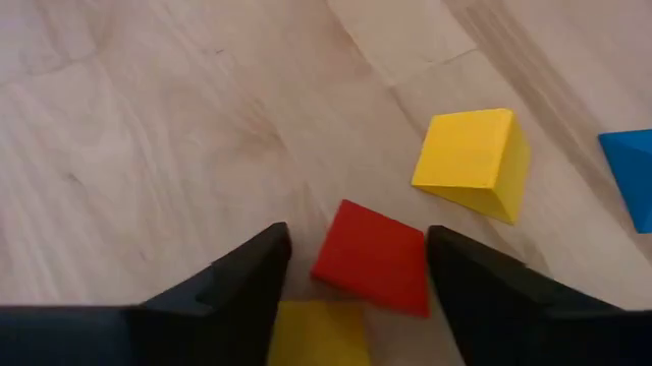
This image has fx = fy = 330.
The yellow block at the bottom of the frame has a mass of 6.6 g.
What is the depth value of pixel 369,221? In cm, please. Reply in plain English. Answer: It's 10.6 centimeters away.
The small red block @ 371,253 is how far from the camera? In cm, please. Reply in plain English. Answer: Looks like 10.1 centimeters.
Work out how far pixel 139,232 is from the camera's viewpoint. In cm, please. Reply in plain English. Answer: It's roughly 10.1 centimeters from the lens.
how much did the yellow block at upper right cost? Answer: Can't tell its price from the photo.
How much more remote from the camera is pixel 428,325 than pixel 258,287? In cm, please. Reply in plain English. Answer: That's about 3.0 centimeters.
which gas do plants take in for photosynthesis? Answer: carbon dioxide
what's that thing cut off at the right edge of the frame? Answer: a blue block
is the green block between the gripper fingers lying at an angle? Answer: It's at an angle, but the block between the fingers is red, not green.
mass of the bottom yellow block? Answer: 6.6 g
